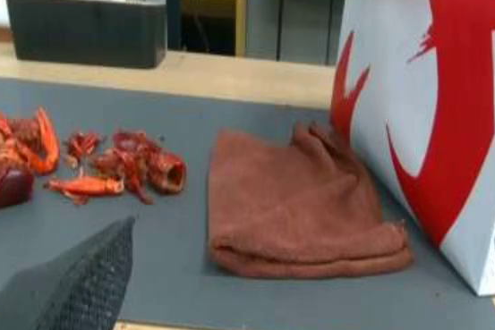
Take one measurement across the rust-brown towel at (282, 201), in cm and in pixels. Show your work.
True size ~ 14.6 cm
Opposite edges: (208, 201), (379, 201)
Apparent size = 379 - 208 = 171 px
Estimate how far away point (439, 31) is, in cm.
31.4
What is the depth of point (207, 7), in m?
2.519
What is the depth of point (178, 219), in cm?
35.8
